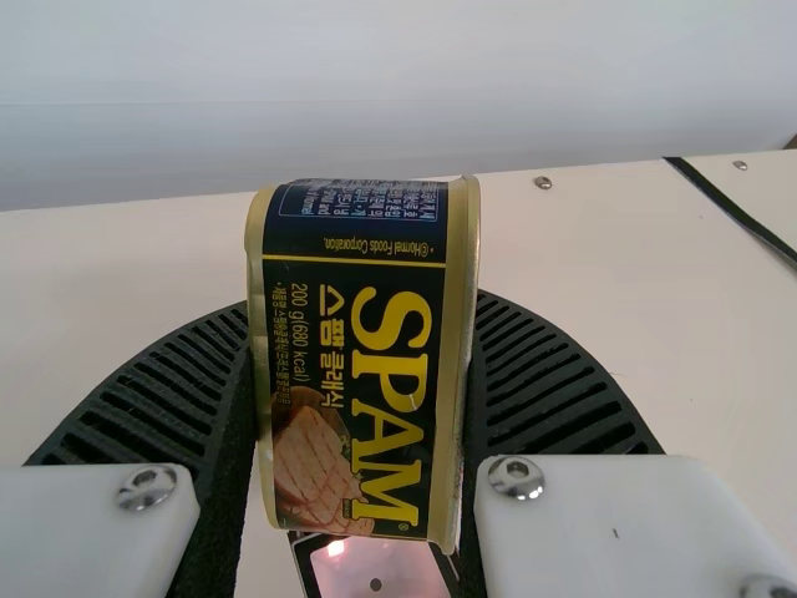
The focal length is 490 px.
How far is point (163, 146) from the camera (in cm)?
31.1
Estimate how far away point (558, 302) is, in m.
0.300
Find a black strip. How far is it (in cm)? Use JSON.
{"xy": [690, 173], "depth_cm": 43.5}
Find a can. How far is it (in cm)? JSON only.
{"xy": [364, 268], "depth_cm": 9.7}
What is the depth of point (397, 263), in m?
0.096
